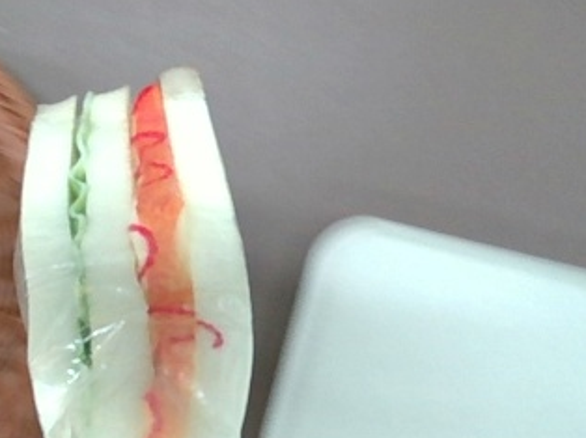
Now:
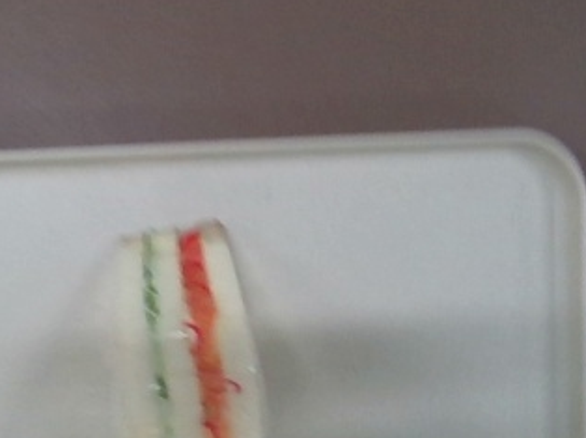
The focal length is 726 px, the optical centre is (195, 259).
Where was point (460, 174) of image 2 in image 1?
out of view
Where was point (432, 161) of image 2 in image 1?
out of view
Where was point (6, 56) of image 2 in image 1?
[533, 178]
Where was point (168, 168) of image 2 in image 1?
out of view
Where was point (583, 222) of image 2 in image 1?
out of view
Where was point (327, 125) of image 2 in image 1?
out of view
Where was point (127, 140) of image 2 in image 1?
out of view
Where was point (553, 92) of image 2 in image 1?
out of view
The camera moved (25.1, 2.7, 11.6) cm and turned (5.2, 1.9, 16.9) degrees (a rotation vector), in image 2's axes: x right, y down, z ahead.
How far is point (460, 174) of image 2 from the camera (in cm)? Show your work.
In image 1: out of view, so can't triangulate
Estimated depth ≈ 33.2 cm
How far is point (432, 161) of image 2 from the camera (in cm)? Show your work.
In image 1: out of view, so can't triangulate
Estimated depth ≈ 33.1 cm
